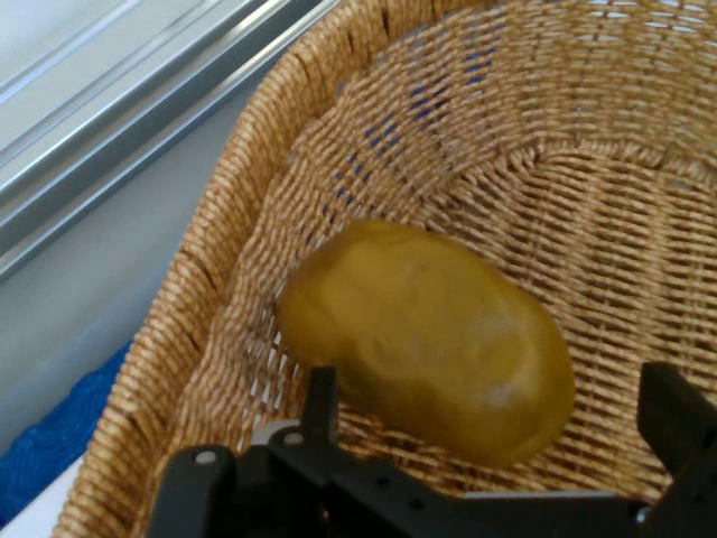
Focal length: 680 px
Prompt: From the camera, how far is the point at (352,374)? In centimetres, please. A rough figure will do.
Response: ~20 centimetres

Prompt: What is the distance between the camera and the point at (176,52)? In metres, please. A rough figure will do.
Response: ~0.34 metres

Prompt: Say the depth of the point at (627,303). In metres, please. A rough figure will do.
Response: ~0.24 metres

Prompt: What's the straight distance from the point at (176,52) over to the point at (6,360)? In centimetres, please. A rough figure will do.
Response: ~24 centimetres

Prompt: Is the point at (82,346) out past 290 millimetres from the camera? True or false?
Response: True

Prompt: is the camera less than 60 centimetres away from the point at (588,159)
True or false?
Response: True

